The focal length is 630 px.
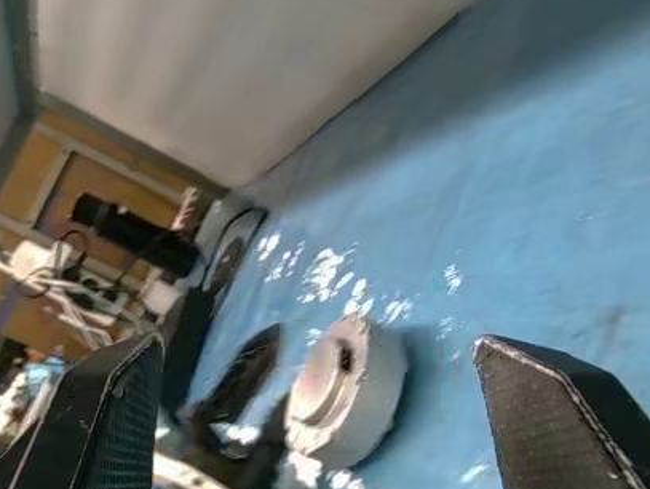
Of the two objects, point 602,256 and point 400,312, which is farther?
point 400,312

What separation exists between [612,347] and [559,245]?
71 millimetres

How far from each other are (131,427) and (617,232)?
248mm

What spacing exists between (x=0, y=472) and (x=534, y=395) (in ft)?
0.225

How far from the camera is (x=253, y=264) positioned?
825 millimetres

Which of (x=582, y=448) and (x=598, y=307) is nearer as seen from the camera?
(x=582, y=448)

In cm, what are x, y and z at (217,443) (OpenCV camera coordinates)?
(-6.5, 12.2, 37.4)

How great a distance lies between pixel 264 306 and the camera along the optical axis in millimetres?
664

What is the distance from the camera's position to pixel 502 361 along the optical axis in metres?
0.099

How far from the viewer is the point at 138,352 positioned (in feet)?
0.289

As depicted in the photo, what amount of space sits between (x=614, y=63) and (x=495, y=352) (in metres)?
0.295

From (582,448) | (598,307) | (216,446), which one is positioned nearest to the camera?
(582,448)

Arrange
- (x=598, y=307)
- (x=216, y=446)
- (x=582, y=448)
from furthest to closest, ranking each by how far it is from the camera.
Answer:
(x=216, y=446), (x=598, y=307), (x=582, y=448)

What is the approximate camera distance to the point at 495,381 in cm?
10.2

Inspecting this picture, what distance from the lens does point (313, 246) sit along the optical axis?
2.025ft

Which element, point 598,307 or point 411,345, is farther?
point 411,345

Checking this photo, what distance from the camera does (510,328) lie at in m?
0.308

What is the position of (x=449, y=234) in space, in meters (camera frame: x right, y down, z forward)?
(0.076, -0.006, 0.407)

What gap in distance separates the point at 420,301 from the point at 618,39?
17.3 cm

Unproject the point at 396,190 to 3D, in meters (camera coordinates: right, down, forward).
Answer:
(0.057, -0.042, 0.524)

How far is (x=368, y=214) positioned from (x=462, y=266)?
0.605ft

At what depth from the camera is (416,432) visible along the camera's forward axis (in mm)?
324

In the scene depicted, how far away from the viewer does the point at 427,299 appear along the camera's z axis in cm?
38.7
